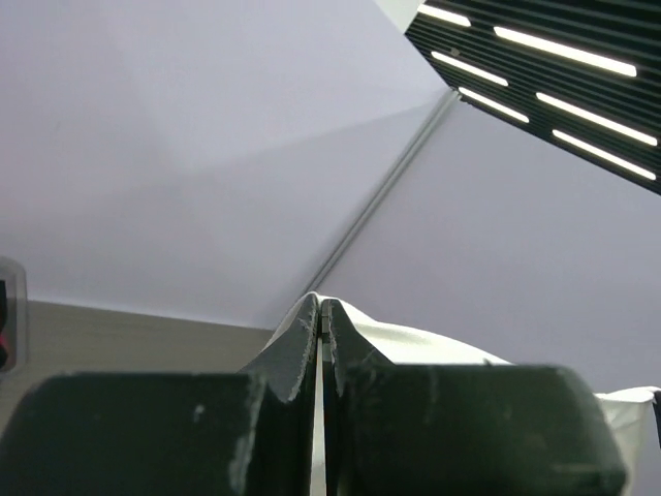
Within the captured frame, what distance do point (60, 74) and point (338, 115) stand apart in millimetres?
586

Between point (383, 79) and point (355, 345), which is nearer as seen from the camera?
point (355, 345)

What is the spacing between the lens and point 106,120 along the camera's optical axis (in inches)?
29.71

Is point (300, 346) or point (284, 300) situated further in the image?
point (284, 300)

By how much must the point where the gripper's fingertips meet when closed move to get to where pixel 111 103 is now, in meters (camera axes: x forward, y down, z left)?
(0.593, -0.289, 0.404)

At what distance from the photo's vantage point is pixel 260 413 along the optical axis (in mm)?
35

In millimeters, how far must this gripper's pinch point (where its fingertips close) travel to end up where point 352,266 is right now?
1122

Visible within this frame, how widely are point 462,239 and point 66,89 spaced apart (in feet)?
3.01

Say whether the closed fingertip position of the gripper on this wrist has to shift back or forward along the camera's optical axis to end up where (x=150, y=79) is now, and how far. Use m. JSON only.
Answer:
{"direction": "forward", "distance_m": 0.603}

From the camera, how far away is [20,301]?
2.718 ft

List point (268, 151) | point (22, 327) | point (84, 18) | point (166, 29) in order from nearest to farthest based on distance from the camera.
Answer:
point (84, 18) < point (166, 29) < point (22, 327) < point (268, 151)

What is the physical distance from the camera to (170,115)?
80.9cm

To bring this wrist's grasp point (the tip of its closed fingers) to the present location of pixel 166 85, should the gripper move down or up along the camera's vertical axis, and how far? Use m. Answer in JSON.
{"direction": "up", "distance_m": 0.335}

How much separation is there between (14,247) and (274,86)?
62.0 centimetres

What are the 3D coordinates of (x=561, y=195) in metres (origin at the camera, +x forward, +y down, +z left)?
(0.940, -0.127, -0.537)

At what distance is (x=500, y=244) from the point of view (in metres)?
1.00

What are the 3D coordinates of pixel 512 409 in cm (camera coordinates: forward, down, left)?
(3.2, 1.3, -1.5)

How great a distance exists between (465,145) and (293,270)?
621mm

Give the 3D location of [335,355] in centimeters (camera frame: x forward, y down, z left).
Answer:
(8.8, 2.3, -0.1)

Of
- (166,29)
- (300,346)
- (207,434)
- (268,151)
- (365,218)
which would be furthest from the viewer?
(365,218)

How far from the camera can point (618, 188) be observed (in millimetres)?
876

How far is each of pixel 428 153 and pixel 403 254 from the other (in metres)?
0.31

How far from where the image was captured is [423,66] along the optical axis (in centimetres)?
106.6

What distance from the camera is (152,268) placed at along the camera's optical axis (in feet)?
3.25

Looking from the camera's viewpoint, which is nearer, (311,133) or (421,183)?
(311,133)

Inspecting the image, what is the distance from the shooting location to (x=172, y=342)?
3.298 feet
